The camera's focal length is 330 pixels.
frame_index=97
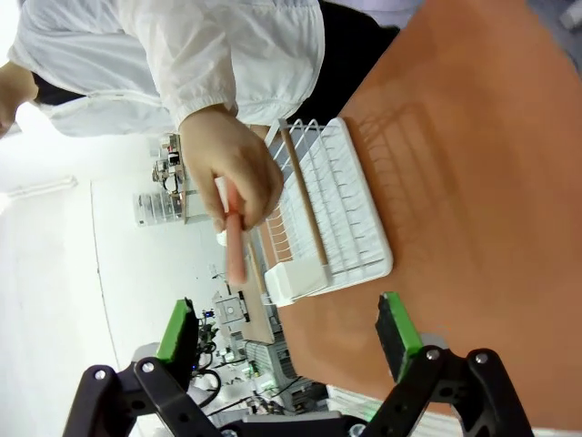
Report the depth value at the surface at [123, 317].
4.35 m
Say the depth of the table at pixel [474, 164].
0.37 m
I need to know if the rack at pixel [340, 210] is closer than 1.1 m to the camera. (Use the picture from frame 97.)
Yep
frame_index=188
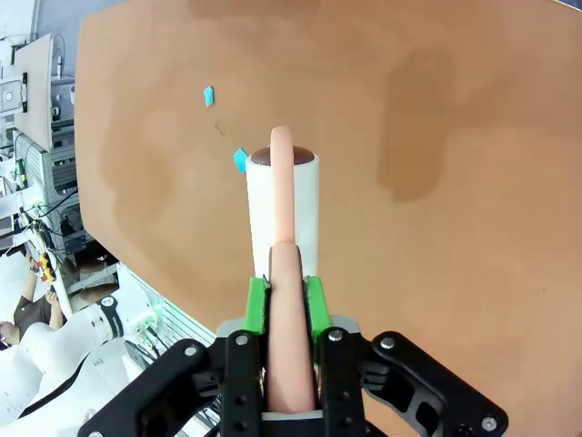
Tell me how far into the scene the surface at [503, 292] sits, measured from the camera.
0.28 m
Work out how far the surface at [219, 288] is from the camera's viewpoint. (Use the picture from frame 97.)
5.12 m
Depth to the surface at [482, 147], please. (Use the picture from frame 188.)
0.26 m
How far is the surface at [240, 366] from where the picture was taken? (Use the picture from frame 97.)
2.81 m
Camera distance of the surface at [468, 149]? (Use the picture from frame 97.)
0.37 m
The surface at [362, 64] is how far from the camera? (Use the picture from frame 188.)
0.30 m
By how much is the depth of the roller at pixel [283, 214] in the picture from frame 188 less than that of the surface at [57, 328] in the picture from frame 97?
3.71 m
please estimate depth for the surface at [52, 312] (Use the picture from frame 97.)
3.92 m
